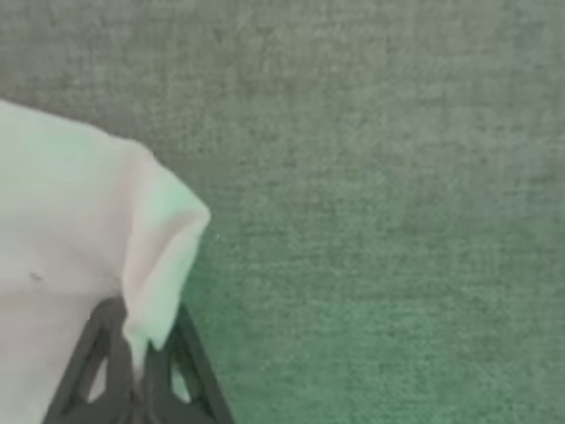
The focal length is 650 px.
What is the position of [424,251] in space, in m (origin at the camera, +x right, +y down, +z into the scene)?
(0.020, 0.006, 0.104)

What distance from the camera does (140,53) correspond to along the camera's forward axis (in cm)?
9.4

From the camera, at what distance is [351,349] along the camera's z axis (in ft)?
0.34

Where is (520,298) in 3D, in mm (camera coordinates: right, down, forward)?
(34, 13, 107)

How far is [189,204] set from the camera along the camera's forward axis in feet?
0.31

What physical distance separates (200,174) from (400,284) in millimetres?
34

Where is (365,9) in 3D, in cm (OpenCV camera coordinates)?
(1.2, -2.9, 9.9)

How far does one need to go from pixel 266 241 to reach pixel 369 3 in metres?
0.04

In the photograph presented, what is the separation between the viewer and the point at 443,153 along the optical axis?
0.10 metres

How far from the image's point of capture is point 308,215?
0.10 metres

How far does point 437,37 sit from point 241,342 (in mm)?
53

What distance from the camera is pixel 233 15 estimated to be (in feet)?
0.32

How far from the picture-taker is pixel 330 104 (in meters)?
0.10

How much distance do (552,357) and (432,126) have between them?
0.04 meters

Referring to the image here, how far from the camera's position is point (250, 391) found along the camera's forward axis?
10.3cm

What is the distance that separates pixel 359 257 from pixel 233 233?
0.02 meters

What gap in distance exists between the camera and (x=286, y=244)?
10.1cm

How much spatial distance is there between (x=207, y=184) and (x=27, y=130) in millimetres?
27
